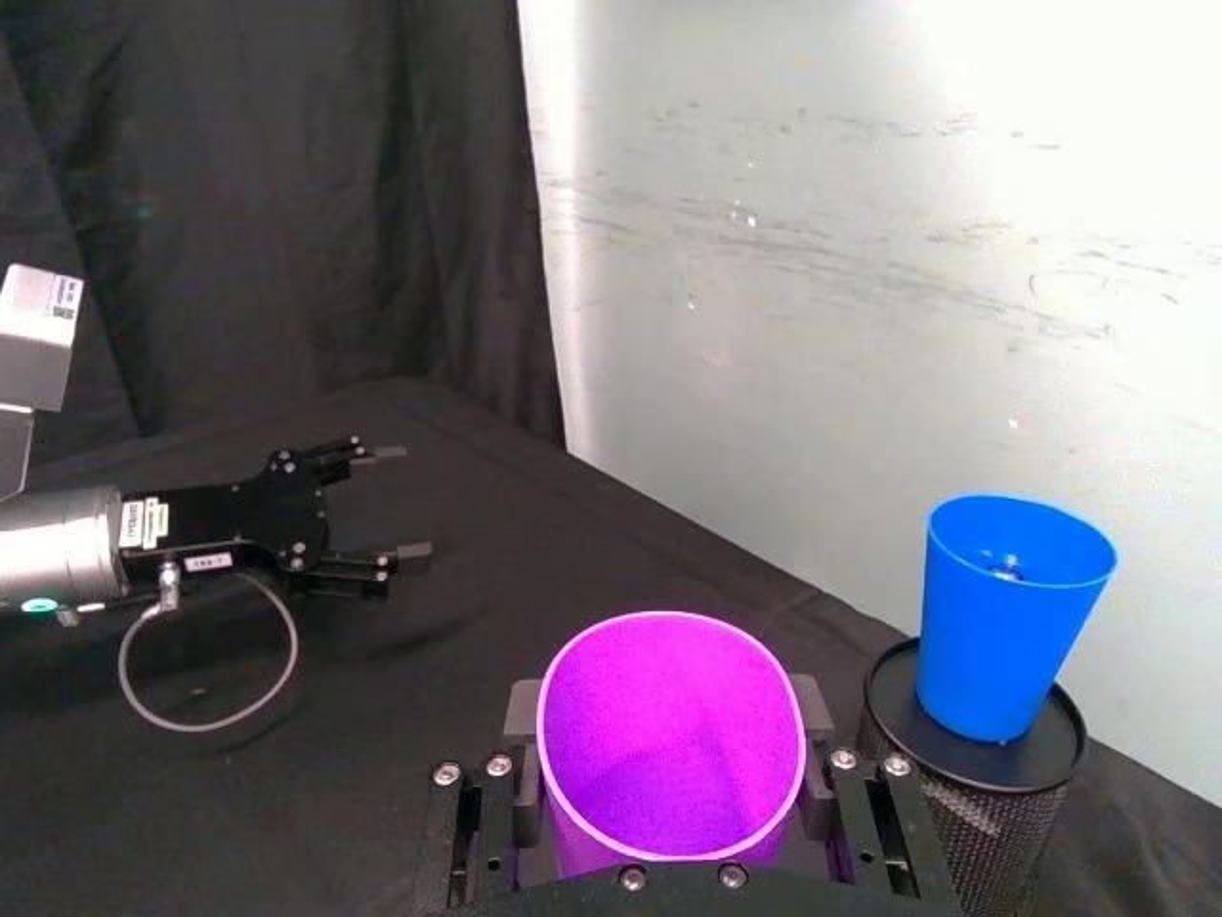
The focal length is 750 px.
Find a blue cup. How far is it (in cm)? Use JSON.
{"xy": [974, 677], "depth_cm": 27.6}
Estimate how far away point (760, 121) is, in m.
0.784
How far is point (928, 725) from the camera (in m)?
0.300
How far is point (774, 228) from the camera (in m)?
0.814
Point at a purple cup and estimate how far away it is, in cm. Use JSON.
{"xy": [673, 740], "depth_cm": 17.3}
